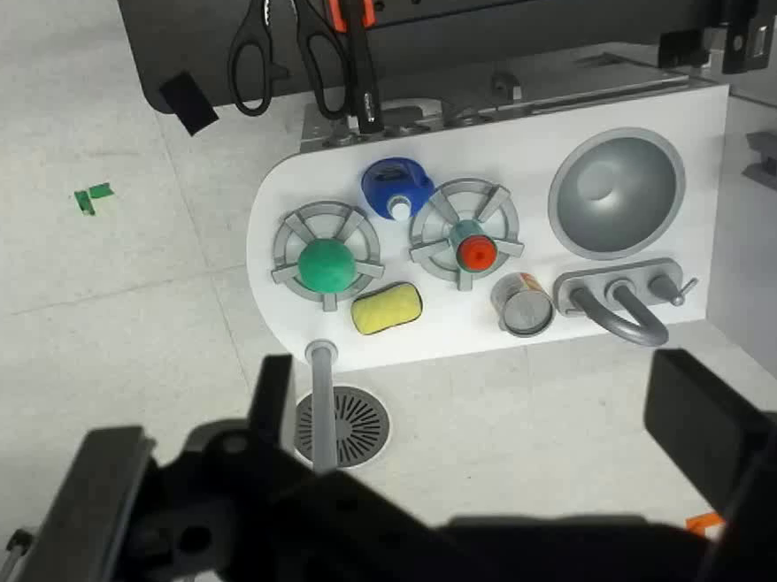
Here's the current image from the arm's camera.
[request] Suppose a fan blew on the sink bowl at pixel (619, 181) from the side that faces away from the centre of the picture. Which way would it get pushed, right or left?
[reply] left
[request] Suppose a life-size photo of the sink bowl at pixel (619, 181) is scaled to the real-world size of the green ball. Does it get enlarged?
[reply] no
[request] Is it a mistake to try to cover the sink bowl at pixel (619, 181) with a cloth cut exactly to the outline of the green ball?
[reply] yes
